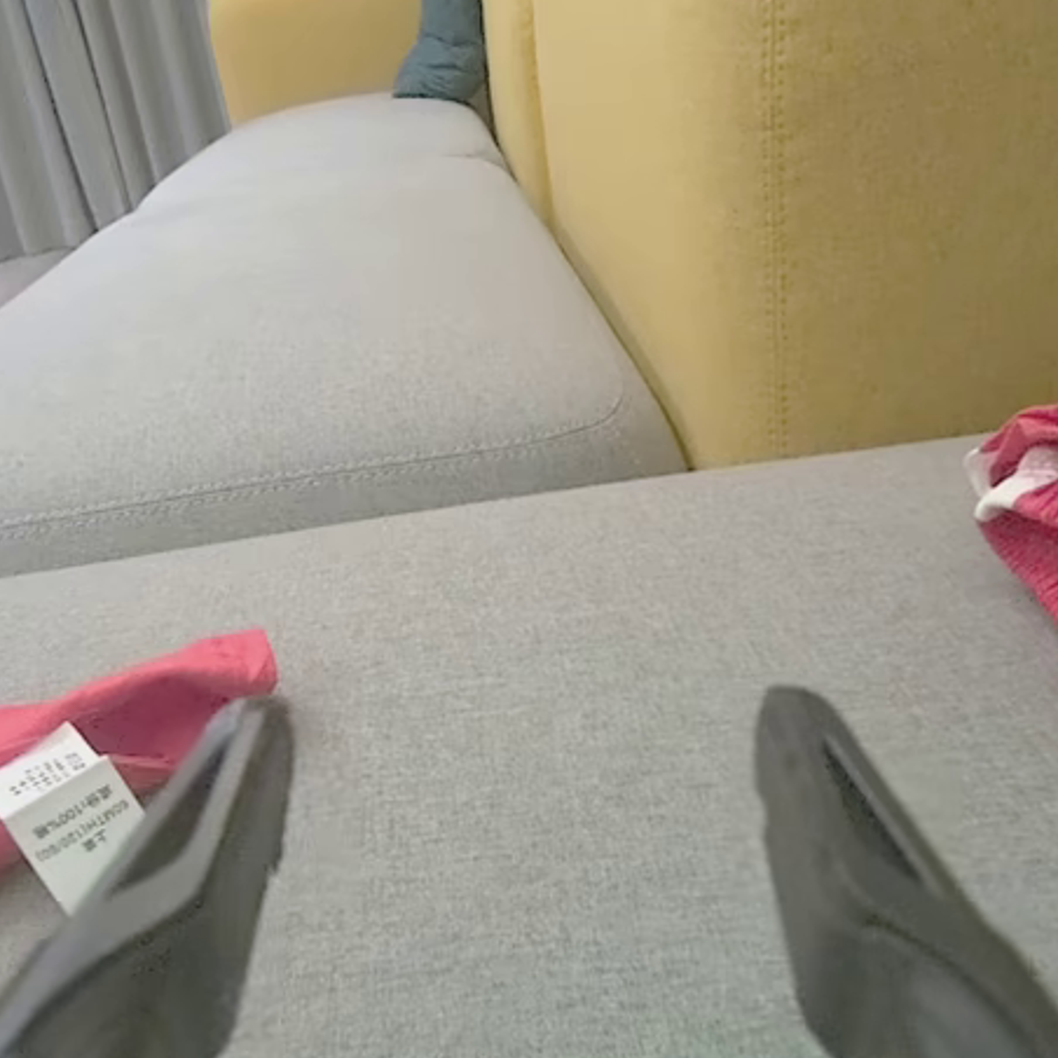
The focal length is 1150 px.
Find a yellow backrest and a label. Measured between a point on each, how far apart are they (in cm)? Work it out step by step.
Yellow backrest: pixel (949, 55), depth ≈ 49.3 cm
Label: pixel (57, 808), depth ≈ 25.2 cm
Difference across the image ≈ 40.9 cm
Depth difference = 49.3 - 25.2 = 24.1 cm
Total distance = sqrt(difference across the image^2 + depth difference^2) = sqrt(40.9^2 + 24.1^2) = 47.5 cm
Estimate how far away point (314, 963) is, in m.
0.234
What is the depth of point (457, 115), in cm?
210.4
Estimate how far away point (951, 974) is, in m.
0.075
